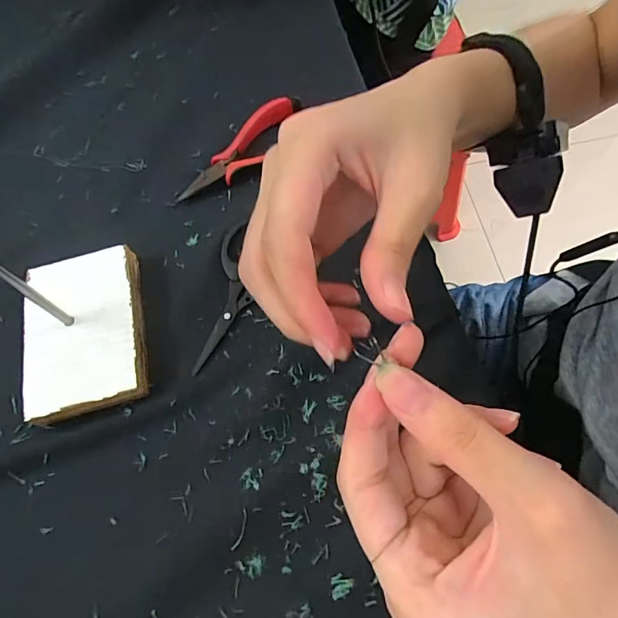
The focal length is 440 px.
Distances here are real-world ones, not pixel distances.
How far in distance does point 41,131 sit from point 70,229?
10.3 cm

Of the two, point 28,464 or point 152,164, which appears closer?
point 28,464

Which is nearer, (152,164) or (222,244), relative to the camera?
(222,244)

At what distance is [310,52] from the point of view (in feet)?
1.242

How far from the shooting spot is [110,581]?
236 millimetres

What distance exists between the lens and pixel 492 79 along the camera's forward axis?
22.6 cm

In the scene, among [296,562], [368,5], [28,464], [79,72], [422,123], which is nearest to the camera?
[422,123]

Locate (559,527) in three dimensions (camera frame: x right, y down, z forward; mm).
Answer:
(67, 58, 116)

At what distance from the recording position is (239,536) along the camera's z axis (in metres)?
0.232

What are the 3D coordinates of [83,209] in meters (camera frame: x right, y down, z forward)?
(-0.170, -0.075, 0.329)

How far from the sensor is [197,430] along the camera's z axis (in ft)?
0.855

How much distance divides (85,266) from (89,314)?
0.035 meters

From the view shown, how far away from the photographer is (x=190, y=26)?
15.47 inches

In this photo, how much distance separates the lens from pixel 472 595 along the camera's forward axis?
0.413 feet

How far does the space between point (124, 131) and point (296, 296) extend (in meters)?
0.287

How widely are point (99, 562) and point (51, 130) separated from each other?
0.324 m

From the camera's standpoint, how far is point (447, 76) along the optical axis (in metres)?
0.193

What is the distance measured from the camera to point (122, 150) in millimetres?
343

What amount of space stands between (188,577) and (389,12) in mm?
658

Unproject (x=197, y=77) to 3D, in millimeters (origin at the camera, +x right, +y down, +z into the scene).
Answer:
(-95, -196, 371)

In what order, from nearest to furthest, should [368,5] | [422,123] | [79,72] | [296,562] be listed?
[422,123]
[296,562]
[79,72]
[368,5]

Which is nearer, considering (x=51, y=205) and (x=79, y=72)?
(x=51, y=205)

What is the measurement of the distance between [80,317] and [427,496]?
0.230 meters
